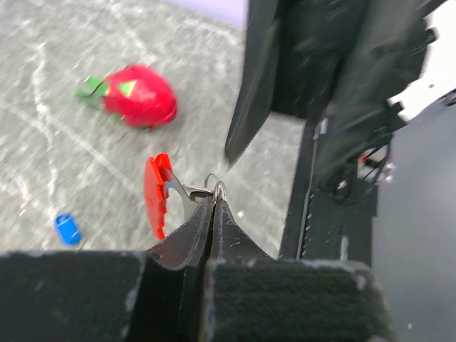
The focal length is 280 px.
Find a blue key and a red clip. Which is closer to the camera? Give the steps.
Blue key: at (65, 224), depth ≈ 37.4 cm
Red clip: at (155, 195), depth ≈ 20.7 cm
Comparison: 20.7 < 37.4
Closer to the camera: red clip
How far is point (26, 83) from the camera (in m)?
0.46
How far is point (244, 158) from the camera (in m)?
0.48
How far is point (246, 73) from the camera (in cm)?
15.6
